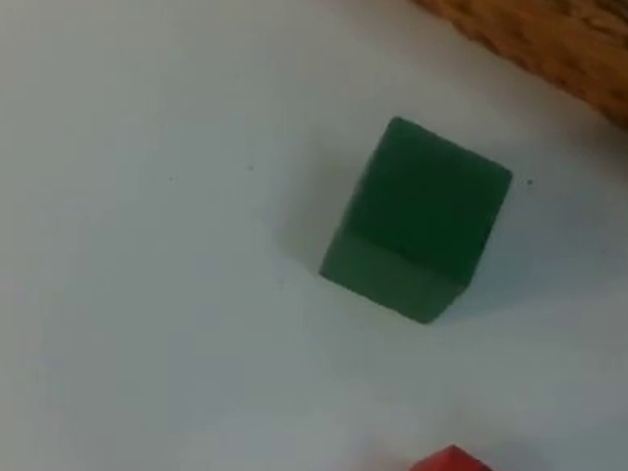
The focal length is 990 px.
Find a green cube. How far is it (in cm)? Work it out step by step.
Location: (420, 216)
Edge pixels: (380, 304), (456, 145)
Size in the image = √((456 − 380)² + (304 − 145)²) = 176 px
Physical size ≈ 6.6 cm
Depth = focal length × physical size ÷ size in the image = 990 × 6.6 ÷ 176 = 37.1 cm
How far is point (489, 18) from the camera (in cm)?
39.3
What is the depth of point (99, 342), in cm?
36.4
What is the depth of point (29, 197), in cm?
37.4
